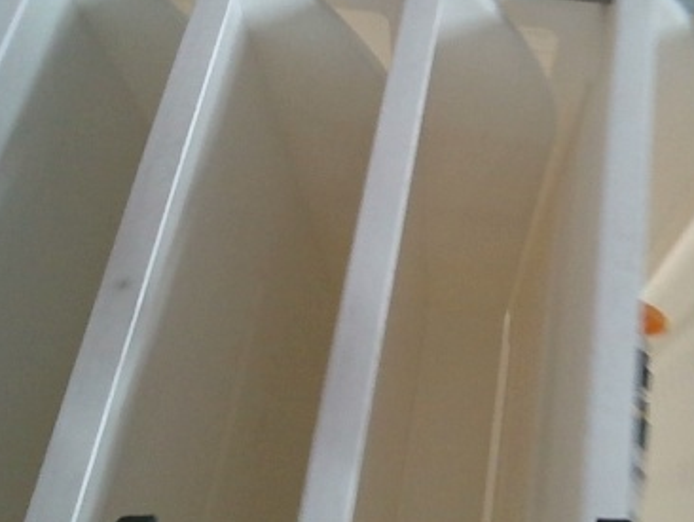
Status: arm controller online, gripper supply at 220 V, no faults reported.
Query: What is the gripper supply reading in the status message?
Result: 220 V
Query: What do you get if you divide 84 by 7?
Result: Dividing 84 by 7 gives 12.
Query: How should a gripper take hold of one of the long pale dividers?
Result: Close the jaws gently across its narrow top edge, with one jaw on each side.
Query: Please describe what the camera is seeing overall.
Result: The view looks down into a pale structure with several long, upright dividers and deep gaps between them. The insides of the gaps look beige and shadowed. At the right edge, a small orange object and some dark patches are partly visible.
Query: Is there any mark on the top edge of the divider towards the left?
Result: Yes, there is a small, faint dark spot on it.
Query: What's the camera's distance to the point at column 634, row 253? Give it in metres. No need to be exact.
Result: 0.19
